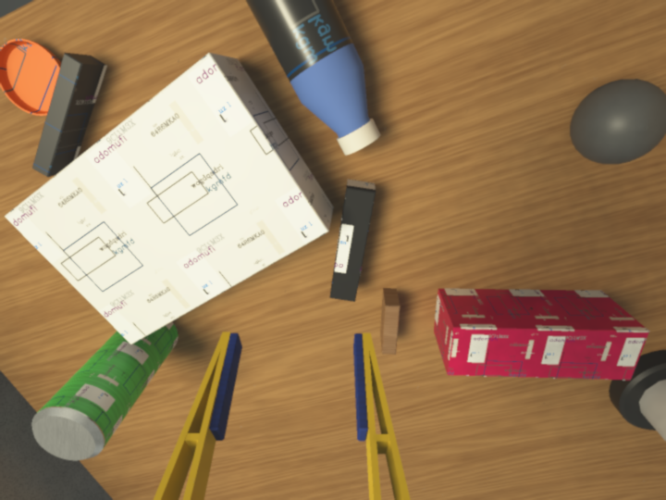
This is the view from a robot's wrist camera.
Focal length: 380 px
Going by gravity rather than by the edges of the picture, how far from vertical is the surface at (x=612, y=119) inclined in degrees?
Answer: Around 52 degrees.
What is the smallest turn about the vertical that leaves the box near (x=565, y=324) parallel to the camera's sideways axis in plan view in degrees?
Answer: Around 1 degree.
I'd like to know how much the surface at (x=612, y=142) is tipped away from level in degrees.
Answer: Around 37 degrees.
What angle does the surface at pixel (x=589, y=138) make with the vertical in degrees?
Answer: Around 26 degrees.
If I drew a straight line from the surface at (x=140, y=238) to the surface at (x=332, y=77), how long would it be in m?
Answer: Around 0.183 metres.
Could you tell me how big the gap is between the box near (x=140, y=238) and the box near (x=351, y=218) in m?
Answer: Around 0.008 metres.
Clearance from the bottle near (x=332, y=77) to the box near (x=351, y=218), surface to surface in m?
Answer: Around 0.025 metres.
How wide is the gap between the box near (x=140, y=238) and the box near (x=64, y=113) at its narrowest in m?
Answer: Around 0.010 metres.
